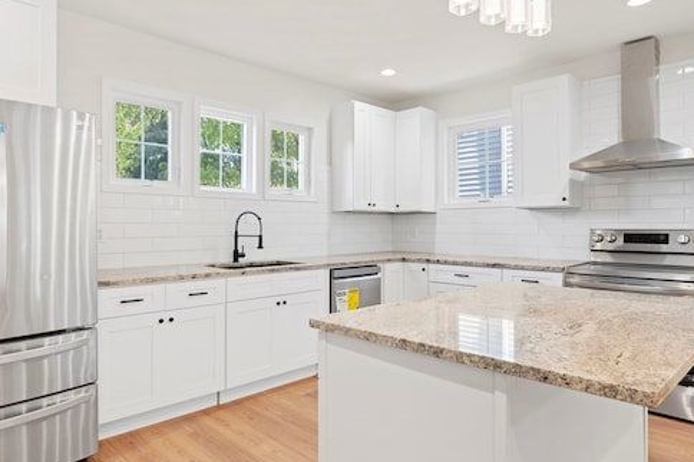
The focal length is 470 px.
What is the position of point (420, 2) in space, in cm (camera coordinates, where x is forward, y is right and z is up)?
(295, 45, 141)

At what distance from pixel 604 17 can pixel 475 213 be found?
1.98 meters

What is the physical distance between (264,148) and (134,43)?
50.1 inches

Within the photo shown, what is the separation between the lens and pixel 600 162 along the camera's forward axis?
3501 mm

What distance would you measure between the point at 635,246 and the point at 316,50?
114 inches

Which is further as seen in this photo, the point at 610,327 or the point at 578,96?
the point at 578,96

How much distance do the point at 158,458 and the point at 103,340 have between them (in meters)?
0.70

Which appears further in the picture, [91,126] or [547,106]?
[547,106]

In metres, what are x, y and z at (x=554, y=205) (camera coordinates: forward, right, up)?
(3.92, 1.68, 0.20)

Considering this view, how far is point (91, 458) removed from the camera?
236 cm

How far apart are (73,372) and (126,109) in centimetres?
191

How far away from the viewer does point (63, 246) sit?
219 centimetres

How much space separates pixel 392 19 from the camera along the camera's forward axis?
3.20 metres

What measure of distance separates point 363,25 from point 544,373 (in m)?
2.86

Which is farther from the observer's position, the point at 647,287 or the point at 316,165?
the point at 316,165

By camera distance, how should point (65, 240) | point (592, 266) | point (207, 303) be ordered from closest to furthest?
point (65, 240)
point (207, 303)
point (592, 266)

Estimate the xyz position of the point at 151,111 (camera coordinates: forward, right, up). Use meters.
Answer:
(3.44, -1.47, 0.89)

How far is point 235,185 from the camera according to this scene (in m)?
3.95

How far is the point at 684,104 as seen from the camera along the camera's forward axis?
11.8 ft

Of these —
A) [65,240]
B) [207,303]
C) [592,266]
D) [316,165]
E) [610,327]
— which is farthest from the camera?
[316,165]

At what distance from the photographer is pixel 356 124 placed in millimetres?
4503

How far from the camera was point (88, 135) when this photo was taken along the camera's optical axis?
2.31m

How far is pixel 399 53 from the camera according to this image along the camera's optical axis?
3850 mm
